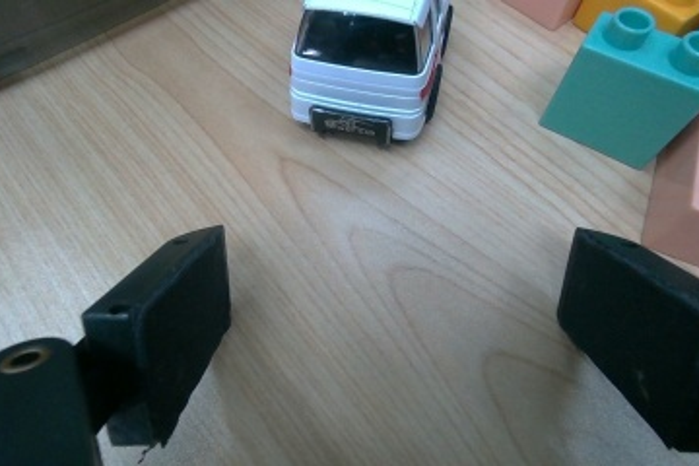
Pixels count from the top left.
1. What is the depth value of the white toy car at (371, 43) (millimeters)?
102 mm.
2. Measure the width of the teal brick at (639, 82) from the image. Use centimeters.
3.1 cm.
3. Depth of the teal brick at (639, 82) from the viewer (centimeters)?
10.3 cm.
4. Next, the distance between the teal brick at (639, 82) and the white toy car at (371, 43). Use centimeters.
6.6 cm.
